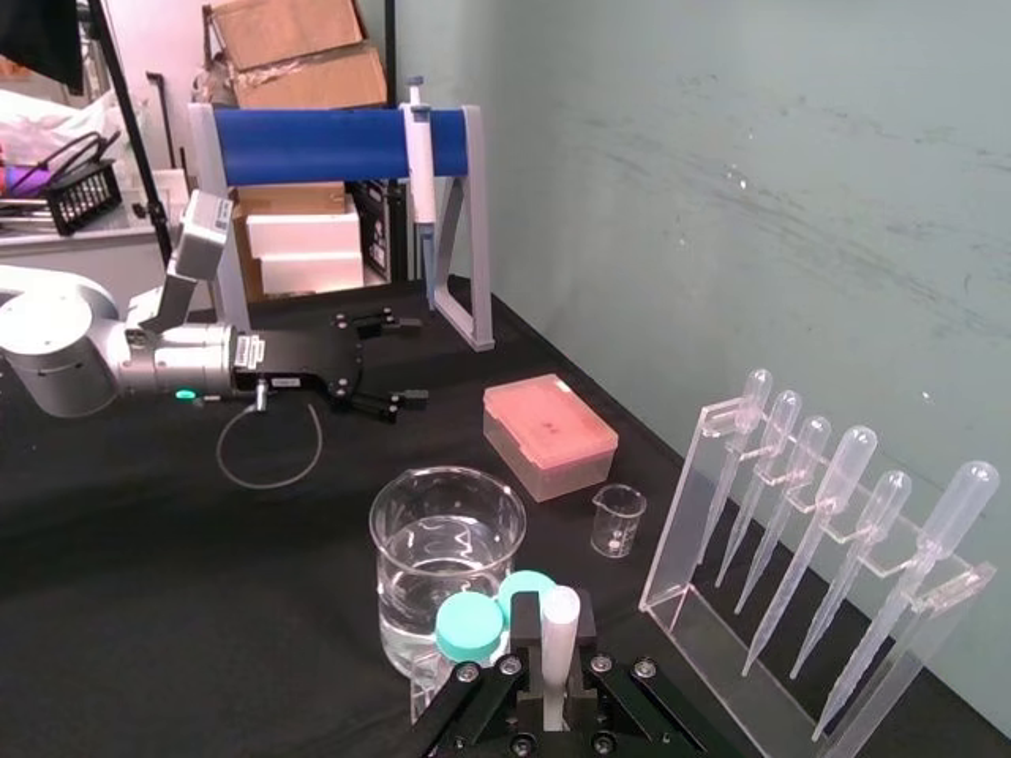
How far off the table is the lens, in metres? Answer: The camera is 0.40 meters above the table.
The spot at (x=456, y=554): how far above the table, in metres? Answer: Measured up from the table, the spot at (x=456, y=554) is at 0.07 meters.
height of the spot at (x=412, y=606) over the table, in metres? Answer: The spot at (x=412, y=606) is 0.08 meters above the table.
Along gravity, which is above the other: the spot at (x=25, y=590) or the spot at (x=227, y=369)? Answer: The one that's higher is the spot at (x=227, y=369).
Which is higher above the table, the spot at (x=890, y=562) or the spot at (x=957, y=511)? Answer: The one that's higher is the spot at (x=957, y=511).
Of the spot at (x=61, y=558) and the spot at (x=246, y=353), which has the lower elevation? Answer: The one that's lower is the spot at (x=61, y=558).
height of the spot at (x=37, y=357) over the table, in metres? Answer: The spot at (x=37, y=357) is 0.16 meters above the table.
